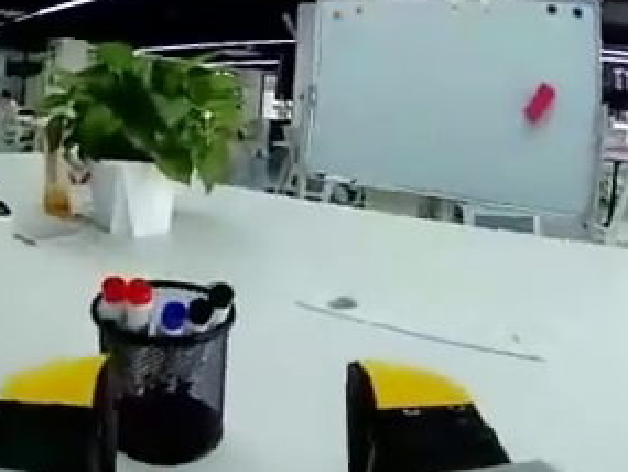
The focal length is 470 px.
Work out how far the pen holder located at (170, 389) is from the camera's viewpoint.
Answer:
Around 24.9 cm.
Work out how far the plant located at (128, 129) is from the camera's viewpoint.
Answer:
Around 63.4 cm.
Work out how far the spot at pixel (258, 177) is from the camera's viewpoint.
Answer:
Around 477.1 cm.
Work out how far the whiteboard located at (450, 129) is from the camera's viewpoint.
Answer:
Around 127.4 cm.
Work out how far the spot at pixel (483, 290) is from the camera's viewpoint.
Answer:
Around 63.9 cm.
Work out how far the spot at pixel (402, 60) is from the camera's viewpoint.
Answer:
Around 129.9 cm.
